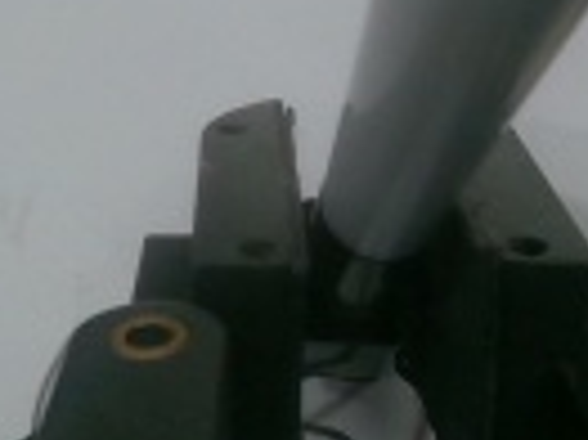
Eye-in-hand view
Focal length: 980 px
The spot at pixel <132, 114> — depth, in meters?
It's roughly 0.146 meters from the lens.
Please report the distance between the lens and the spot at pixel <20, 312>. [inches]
Roughly 5.7 inches from the viewpoint.
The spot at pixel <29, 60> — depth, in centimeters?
The depth is 15.9 centimeters.
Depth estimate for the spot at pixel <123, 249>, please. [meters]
The spot at pixel <123, 249> sits about 0.139 meters away.
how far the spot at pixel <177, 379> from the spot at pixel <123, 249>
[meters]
About 0.074 meters apart.
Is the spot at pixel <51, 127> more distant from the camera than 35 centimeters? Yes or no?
No
